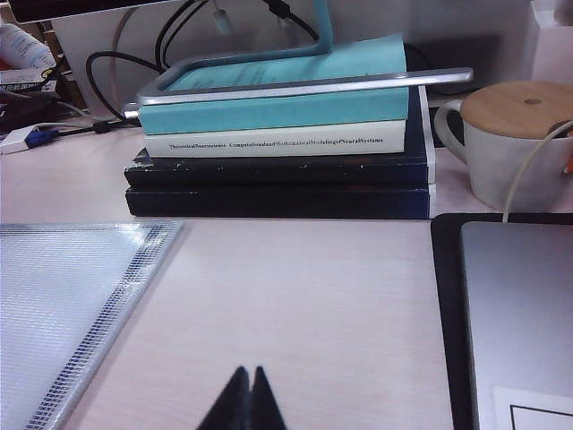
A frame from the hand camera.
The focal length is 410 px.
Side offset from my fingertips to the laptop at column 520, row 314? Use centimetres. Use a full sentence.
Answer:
The horizontal offset in the image from the tool tip to the laptop at column 520, row 314 is 13.4 cm right.
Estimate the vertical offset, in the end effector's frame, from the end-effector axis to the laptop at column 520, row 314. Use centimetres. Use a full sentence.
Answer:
The TCP, moving up or down in the tool frame to center on the laptop at column 520, row 314, needs to go 8.5 cm down.
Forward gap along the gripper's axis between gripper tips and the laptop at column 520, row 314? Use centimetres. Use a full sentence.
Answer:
For the fingertips to be even with the laptop at column 520, row 314, the arm must advance 10.5 cm.
